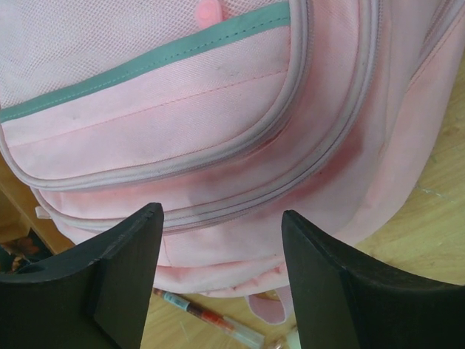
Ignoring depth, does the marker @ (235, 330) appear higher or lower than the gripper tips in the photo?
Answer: The marker @ (235, 330) is lower in the photo.
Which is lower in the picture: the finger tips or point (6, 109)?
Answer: In the picture, the finger tips appear lower than point (6, 109).
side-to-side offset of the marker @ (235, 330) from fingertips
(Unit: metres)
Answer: 0.013 m right, approximately.
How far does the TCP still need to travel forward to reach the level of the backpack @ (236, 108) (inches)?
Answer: 1.2 in in the pointing direction.
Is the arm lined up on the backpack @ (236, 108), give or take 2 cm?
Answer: nope
